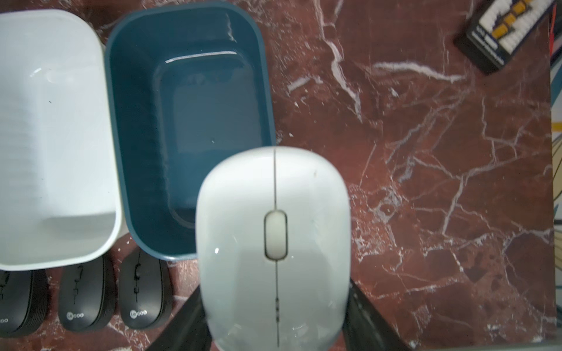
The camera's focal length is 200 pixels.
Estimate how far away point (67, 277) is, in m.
0.247
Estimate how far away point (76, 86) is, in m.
0.263
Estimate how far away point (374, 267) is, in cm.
27.7
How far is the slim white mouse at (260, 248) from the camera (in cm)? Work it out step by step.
Actual span ≈ 5.7 cm
Endpoints: (196, 248), (350, 248)
Apparent span = 350 - 196 = 154 px
Distance from the camera = focal length * actual span / apparent span = 200 * 5.7 / 154 = 7.4 cm
